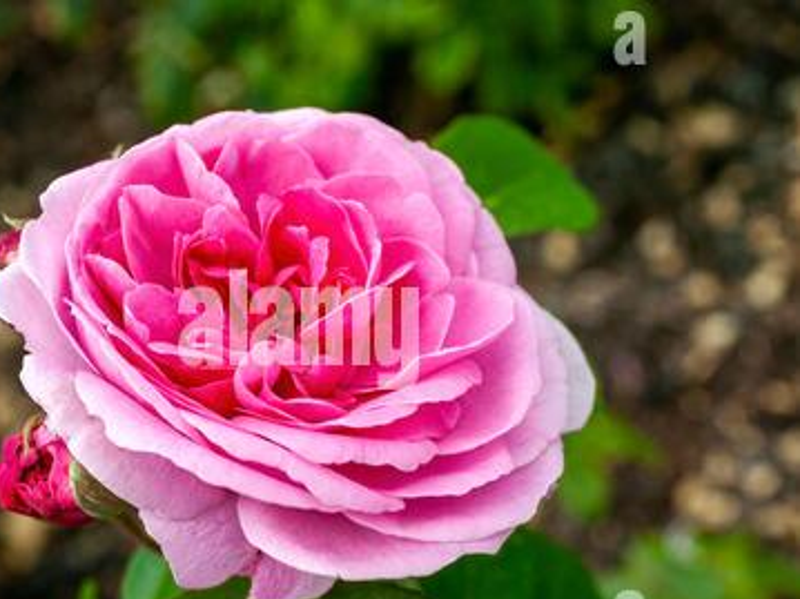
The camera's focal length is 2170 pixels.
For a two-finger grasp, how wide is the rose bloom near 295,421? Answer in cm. The breadth of the rose bloom near 295,421 is about 8.8 cm.
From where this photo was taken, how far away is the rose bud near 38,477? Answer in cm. Relative to the camera, the rose bud near 38,477 sits at a depth of 33.8 cm.
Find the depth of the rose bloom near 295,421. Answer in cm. The range from the camera to the rose bloom near 295,421 is 31.8 cm.
